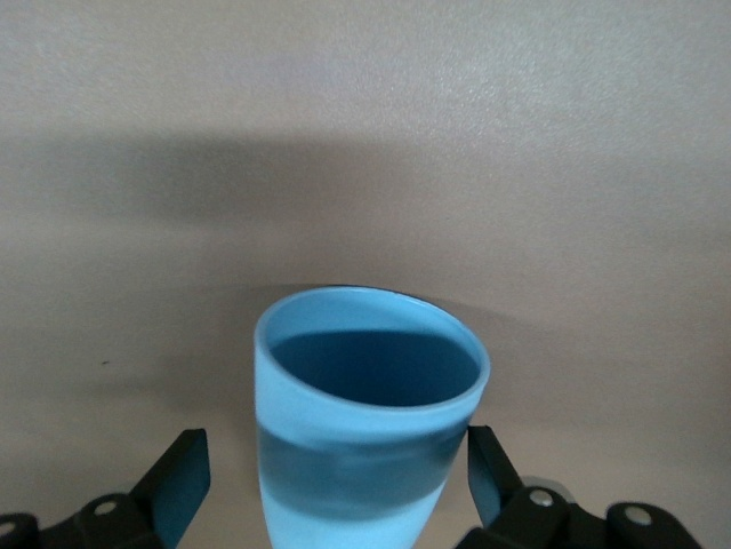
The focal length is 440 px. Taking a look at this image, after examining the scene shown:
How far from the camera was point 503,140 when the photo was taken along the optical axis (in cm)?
15.6

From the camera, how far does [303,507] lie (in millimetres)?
143

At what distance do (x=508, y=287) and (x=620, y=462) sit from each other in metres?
0.104

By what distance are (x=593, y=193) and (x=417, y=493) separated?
12.2 cm

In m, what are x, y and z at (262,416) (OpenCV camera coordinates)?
(-0.035, 0.046, 0.145)

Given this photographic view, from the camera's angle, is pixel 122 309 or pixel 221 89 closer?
pixel 221 89

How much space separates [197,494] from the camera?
0.456 feet

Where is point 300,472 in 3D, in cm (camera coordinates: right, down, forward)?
(-2.1, 6.1, 13.7)

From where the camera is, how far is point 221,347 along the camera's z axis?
186 millimetres

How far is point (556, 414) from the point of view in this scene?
0.193 m

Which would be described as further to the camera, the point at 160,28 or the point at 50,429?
the point at 50,429

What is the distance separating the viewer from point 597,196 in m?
0.162

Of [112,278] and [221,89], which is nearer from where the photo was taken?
[221,89]

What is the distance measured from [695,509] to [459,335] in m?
0.152

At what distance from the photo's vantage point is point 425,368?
0.589 ft

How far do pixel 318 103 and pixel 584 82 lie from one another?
91 millimetres

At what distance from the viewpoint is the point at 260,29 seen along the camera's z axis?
14.6 centimetres

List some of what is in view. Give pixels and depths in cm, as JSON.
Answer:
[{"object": "cup", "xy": [368, 424], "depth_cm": 12.5}]
